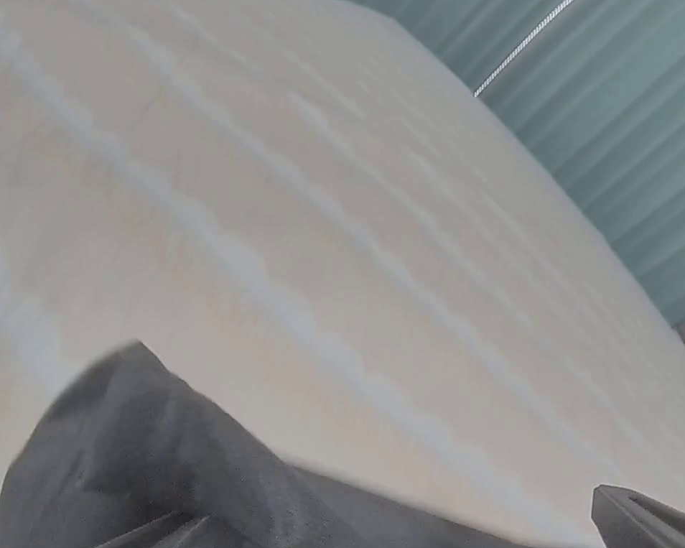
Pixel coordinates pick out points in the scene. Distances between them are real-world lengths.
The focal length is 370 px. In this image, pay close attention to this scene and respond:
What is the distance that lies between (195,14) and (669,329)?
53.74 inches

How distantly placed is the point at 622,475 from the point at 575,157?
4.147 feet

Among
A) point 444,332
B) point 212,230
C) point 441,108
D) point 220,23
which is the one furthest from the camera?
point 441,108

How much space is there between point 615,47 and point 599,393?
1281 mm

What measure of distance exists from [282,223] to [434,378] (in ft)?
0.370

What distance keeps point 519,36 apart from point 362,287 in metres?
1.345

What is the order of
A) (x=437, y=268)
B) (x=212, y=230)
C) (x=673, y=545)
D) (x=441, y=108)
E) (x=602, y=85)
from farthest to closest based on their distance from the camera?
(x=602, y=85), (x=441, y=108), (x=437, y=268), (x=212, y=230), (x=673, y=545)

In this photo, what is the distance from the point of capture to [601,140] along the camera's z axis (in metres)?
1.088

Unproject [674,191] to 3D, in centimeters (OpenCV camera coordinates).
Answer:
(119.3, -34.6, 102.3)

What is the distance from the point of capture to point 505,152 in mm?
699

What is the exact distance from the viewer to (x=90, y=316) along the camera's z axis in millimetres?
116

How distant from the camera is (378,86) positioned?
0.450m

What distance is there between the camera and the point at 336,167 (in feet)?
0.849

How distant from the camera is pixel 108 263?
131 mm

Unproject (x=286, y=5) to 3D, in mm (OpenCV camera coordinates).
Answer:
(-93, -381, 482)

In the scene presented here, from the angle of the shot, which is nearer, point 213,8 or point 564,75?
point 213,8

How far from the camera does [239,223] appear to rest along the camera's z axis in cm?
17.9

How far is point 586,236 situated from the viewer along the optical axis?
2.417ft

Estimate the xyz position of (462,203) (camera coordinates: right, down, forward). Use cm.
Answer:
(11.8, -7.3, 36.0)

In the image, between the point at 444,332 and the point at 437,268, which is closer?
the point at 444,332

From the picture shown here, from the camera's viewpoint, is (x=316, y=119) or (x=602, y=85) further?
(x=602, y=85)

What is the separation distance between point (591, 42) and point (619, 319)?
105.5 centimetres

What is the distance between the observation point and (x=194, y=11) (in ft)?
0.985
